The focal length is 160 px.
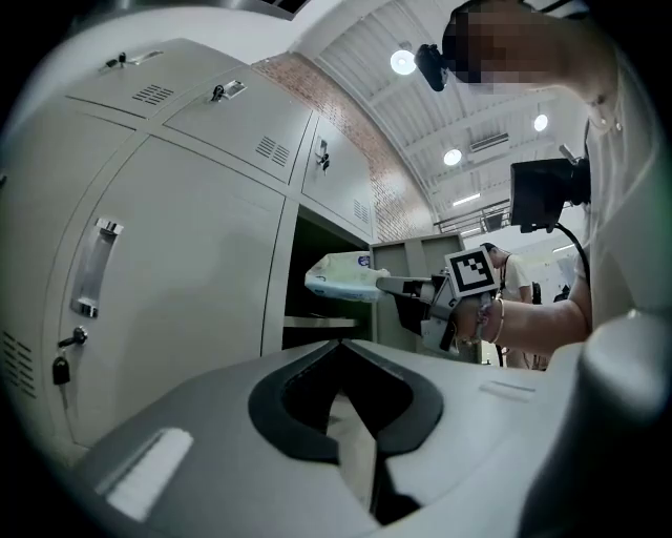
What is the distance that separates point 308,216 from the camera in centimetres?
32.6

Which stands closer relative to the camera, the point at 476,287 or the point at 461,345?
the point at 476,287

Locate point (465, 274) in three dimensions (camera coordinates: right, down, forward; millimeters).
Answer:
(174, 11, 179)

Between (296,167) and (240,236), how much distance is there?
21.3cm

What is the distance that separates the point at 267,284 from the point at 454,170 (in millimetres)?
6820

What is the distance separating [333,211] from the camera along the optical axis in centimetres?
36.9

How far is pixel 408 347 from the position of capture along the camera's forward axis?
1.095 feet

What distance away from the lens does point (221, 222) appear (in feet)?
0.607

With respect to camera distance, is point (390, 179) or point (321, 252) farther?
point (390, 179)

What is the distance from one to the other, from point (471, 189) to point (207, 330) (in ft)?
24.520

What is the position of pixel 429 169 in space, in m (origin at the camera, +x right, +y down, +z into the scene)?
(3.180, -3.321, 4.447)

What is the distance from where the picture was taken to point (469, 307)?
169 mm

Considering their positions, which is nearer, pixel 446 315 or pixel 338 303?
pixel 446 315

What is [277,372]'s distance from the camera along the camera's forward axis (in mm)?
65

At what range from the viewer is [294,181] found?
29.9 centimetres

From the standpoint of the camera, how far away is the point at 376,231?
50.8 cm

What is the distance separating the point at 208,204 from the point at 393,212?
2096 millimetres

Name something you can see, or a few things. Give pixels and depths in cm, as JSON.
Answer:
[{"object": "pack", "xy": [339, 278], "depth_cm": 30.2}]
